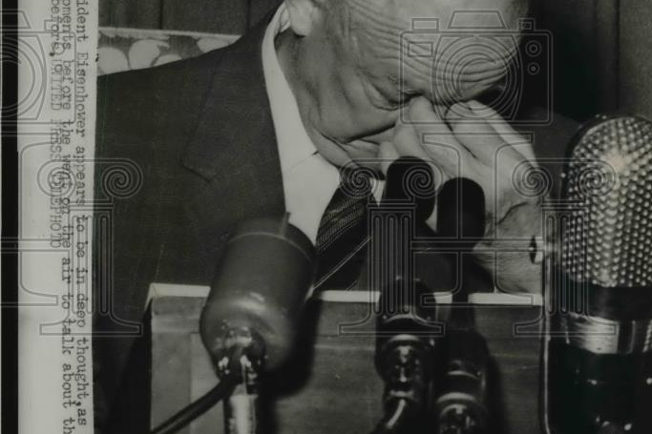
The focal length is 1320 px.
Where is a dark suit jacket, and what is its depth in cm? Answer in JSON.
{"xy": [182, 180], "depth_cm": 104.6}
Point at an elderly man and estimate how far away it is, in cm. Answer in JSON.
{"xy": [328, 93], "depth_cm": 104.1}
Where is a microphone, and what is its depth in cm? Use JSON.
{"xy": [618, 348], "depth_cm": 103.3}
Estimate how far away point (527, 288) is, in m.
1.044
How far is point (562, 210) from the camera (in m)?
1.035
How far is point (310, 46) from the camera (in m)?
1.039
